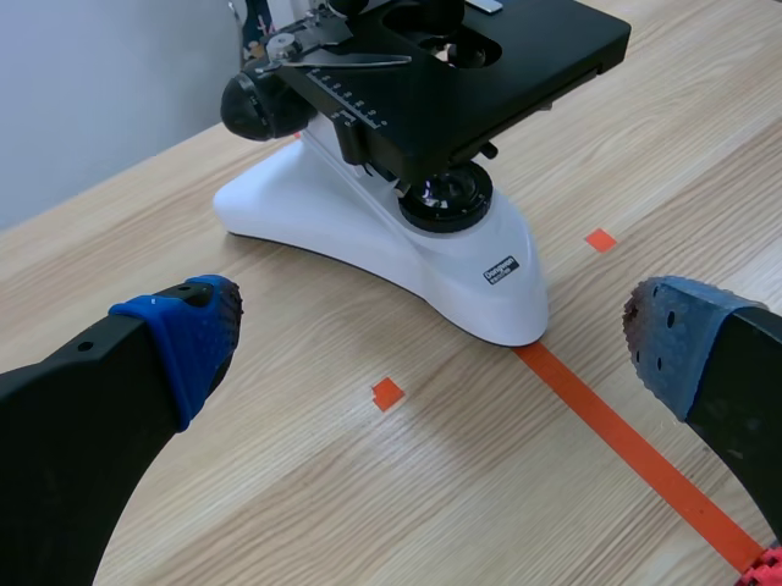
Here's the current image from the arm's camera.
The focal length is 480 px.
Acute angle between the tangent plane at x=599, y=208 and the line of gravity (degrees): 90 degrees
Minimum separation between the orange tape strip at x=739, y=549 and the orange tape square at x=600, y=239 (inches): 4.0 inches
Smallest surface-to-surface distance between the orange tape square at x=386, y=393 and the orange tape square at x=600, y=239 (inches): 7.6 inches
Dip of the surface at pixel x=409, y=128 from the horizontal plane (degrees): 3 degrees
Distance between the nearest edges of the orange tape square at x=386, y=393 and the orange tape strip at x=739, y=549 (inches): 3.3 inches
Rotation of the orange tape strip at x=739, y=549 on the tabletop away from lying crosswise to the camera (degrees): 54 degrees
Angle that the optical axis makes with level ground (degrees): 55 degrees
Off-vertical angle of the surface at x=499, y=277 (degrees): 67 degrees
